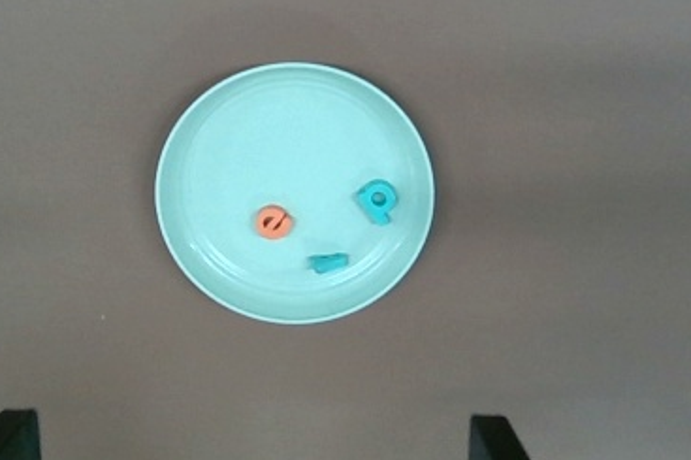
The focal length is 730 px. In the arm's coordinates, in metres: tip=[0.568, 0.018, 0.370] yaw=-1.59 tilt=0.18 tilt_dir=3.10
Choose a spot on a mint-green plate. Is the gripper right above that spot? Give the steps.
Mint-green plate: at (294, 134)
Spot straight below the gripper: (290, 99)
Offset right in the image: about 0.003 m
Offset up in the image: about -0.027 m
Image right, in the arm's axes = (cos(yaw), sin(yaw)) = (cos(-1.59), sin(-1.59)) = (-0.019, -1.000)
Image up, in the arm's axes = (-sin(yaw), cos(yaw)) = (1.000, -0.019)
Move = offset right * image right + offset up * image up = 0.003 * (-0.019, -1.000) + (-0.027) * (1.000, -0.019) = (-0.027, -0.002) m
New position = tip + move = (0.568, 0.018) + (-0.027, -0.002) = (0.541, 0.016) m
Distance to move = sqrt((-0.027)^2 + (-0.002)^2) = 0.027 m
Lined up (within 0.02 m)? 0.027 >= 0.02, so no
